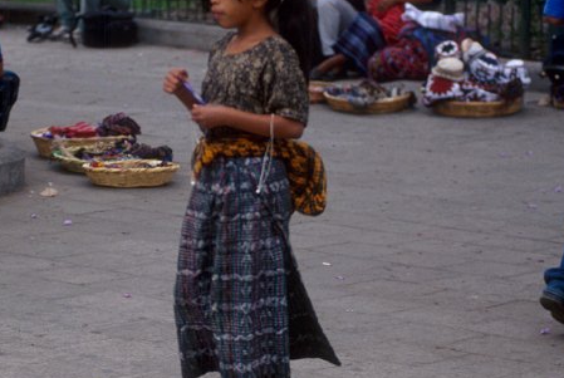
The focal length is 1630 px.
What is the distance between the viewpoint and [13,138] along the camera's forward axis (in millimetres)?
10998

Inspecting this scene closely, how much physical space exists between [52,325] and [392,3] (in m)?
7.86

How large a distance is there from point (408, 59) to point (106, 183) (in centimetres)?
471

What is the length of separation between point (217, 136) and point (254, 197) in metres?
0.23

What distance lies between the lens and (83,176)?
9.79 meters

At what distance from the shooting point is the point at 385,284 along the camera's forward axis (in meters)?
7.23

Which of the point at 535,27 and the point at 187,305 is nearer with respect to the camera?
the point at 187,305

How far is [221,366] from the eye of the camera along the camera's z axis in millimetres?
4982

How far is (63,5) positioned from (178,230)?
29.1 ft

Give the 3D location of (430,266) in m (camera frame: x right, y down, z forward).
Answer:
(0.69, 0.36, 7.61)

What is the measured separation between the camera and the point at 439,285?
7226 millimetres

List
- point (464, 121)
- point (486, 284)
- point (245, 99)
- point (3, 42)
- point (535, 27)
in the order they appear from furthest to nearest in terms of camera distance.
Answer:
point (3, 42) → point (535, 27) → point (464, 121) → point (486, 284) → point (245, 99)

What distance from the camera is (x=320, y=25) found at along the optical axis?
14035mm

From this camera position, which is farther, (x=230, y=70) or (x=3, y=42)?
(x=3, y=42)

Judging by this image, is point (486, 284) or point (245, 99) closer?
point (245, 99)

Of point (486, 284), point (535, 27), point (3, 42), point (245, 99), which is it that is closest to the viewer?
point (245, 99)

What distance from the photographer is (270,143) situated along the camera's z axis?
4.99 m

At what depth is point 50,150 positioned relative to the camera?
10.1 m

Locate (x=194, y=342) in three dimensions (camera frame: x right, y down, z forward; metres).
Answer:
(-0.27, 0.48, 5.08)

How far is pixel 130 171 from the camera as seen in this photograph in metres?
9.35

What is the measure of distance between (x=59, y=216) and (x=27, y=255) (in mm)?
980

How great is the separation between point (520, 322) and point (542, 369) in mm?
730

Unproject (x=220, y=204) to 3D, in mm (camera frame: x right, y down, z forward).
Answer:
(-187, 46, 4965)
